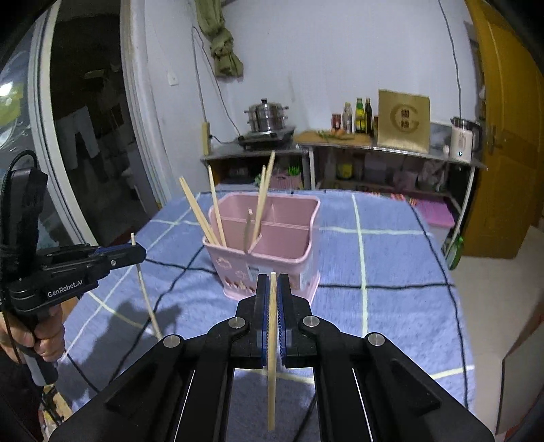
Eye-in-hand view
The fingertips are 161 millimeters off the work surface.
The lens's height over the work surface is 264 millimeters.
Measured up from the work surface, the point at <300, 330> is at 187 millimeters.
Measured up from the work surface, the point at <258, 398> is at 0 millimeters.
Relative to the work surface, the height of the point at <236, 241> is 84 millimeters.
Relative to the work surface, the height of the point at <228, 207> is 119 millimeters.
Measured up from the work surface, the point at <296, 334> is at 187 millimeters.
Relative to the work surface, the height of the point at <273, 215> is 103 millimeters.
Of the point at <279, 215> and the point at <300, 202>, the point at <300, 202> is higher.
